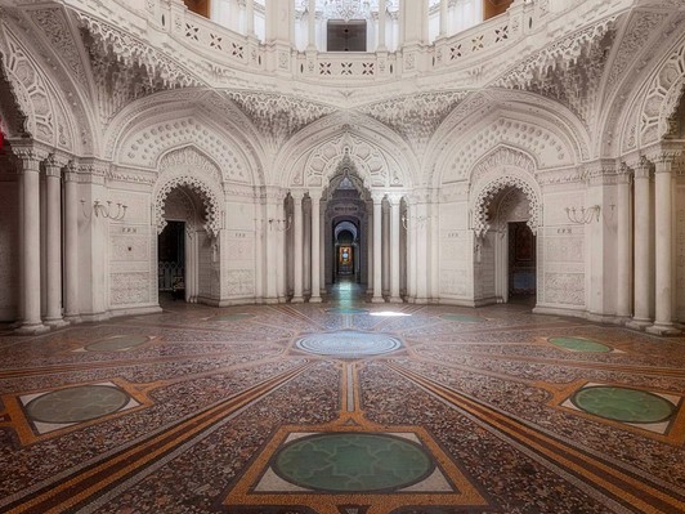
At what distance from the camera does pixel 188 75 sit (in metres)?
9.08

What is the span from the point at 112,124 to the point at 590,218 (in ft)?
33.3

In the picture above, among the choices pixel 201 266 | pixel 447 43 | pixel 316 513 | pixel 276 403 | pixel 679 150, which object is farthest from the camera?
pixel 201 266

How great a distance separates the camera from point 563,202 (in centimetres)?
921

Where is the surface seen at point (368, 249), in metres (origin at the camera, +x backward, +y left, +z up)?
(-15.54, -0.99, 0.30)

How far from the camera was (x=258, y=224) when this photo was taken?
39.1 ft

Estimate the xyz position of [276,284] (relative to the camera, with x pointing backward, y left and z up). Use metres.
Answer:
(-11.98, 1.87, -0.76)

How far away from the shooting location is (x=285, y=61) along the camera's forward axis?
34.9 feet

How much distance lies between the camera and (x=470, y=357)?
5716 millimetres

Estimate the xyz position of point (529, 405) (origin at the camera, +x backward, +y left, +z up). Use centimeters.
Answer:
(-387, -174, -137)

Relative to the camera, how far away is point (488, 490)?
2.52m

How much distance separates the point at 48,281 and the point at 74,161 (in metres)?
2.40

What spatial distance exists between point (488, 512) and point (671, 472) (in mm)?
1361

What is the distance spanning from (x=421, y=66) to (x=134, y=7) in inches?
252

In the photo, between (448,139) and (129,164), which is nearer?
(129,164)

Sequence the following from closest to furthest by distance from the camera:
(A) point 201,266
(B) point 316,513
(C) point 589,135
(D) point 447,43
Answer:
(B) point 316,513 < (C) point 589,135 < (D) point 447,43 < (A) point 201,266

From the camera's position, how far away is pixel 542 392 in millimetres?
4226

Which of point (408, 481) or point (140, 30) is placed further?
point (140, 30)

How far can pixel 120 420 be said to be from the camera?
12.0 ft

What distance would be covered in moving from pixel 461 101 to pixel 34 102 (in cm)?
869

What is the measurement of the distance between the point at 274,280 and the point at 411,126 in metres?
5.67

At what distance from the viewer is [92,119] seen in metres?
8.43

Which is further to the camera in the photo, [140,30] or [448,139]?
[448,139]
